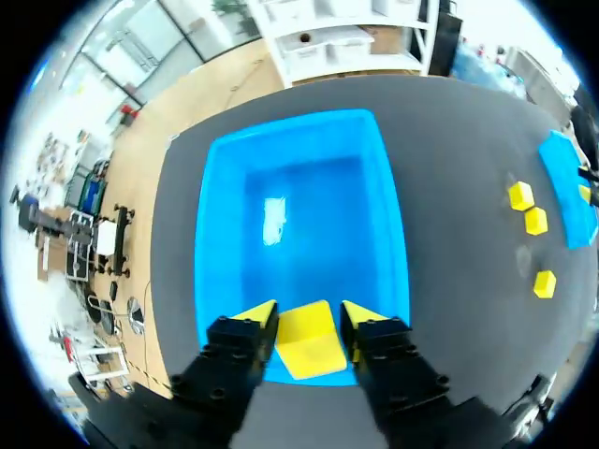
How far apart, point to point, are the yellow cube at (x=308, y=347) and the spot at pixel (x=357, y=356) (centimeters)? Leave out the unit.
4.2
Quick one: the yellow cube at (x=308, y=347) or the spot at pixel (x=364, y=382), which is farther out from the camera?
yellow cube at (x=308, y=347)
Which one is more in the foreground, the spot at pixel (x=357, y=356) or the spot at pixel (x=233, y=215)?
spot at pixel (x=357, y=356)
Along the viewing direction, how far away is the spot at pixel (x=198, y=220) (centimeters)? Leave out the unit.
16.2
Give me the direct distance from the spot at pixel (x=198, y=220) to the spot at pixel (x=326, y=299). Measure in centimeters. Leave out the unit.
14.6
